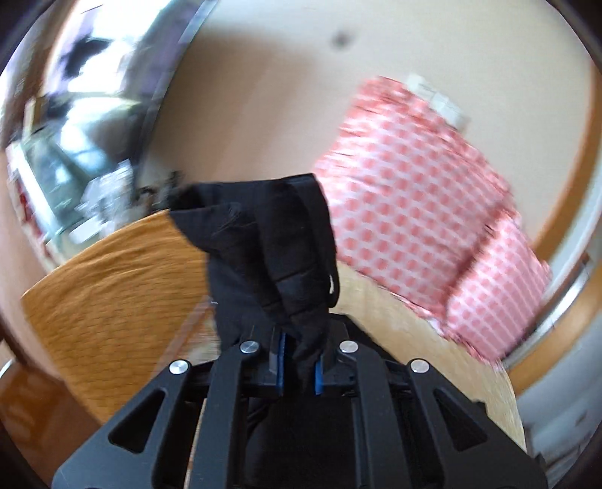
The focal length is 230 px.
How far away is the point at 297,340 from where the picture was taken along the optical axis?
0.087 m

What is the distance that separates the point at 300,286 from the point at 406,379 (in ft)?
0.172

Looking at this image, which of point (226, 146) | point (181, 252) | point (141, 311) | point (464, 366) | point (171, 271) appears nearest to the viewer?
point (141, 311)

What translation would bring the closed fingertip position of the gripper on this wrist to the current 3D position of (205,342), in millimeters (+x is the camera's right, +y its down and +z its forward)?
(-101, 67, 86)

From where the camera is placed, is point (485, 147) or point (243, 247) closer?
point (243, 247)

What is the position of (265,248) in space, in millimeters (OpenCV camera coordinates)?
(-13, 1, 83)

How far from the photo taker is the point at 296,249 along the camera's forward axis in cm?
8.5

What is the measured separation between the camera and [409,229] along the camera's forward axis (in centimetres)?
47.2

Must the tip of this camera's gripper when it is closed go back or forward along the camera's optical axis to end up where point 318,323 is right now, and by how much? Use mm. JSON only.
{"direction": "back", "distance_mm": 44}

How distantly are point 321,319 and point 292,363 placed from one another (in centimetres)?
2.1

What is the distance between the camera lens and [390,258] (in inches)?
19.23

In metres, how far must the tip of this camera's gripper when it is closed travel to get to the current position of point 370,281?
0.416

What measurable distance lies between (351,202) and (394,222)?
0.343 feet

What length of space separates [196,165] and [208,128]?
12.3 cm

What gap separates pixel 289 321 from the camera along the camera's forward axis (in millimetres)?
89

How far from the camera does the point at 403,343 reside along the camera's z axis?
1.271 feet

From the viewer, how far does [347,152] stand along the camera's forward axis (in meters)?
0.509

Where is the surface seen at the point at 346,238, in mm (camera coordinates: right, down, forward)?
(99, -17, 492)

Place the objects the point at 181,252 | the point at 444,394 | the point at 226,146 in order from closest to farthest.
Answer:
the point at 444,394 < the point at 181,252 < the point at 226,146

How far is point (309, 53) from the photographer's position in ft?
1.490

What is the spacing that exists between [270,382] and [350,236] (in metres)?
0.445

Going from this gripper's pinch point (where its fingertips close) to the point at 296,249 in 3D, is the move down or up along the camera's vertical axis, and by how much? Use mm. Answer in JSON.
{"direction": "up", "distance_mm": 33}

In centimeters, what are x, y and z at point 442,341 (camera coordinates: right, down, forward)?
(35.9, 24.1, 46.8)

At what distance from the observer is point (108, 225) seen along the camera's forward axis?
469mm

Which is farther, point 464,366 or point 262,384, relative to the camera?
point 464,366

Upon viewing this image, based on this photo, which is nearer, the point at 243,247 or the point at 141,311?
the point at 243,247

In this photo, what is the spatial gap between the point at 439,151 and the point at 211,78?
2.176 ft
